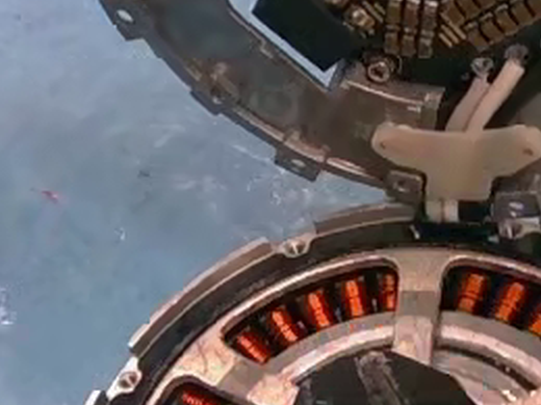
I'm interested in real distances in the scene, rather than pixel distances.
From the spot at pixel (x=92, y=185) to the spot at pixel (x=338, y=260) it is 11 cm.
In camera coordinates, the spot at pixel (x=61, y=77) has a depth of 25 cm.
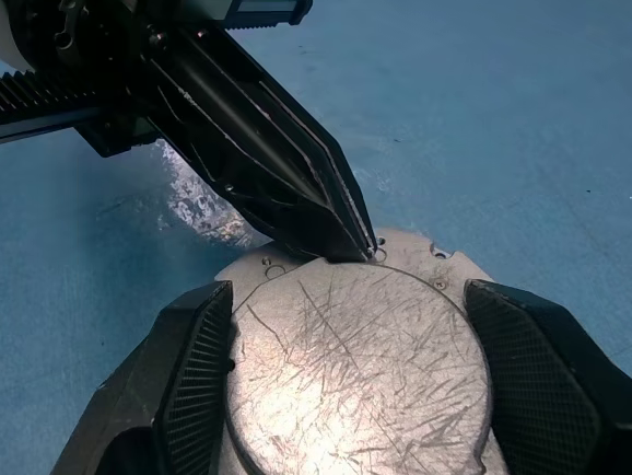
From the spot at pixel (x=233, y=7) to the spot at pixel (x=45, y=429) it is 14 cm.
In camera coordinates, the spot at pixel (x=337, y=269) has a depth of 11 cm.
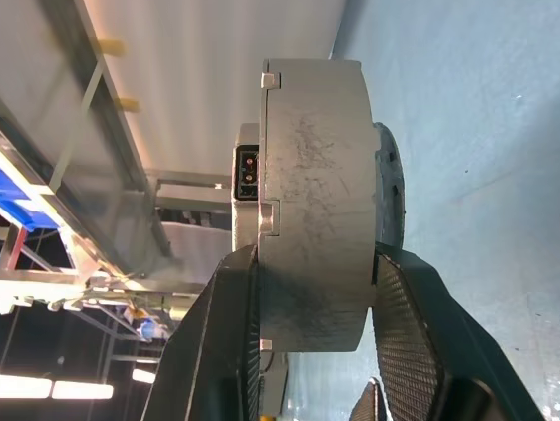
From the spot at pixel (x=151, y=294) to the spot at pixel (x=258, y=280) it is 110 cm.
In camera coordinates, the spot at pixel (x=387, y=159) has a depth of 11 cm.
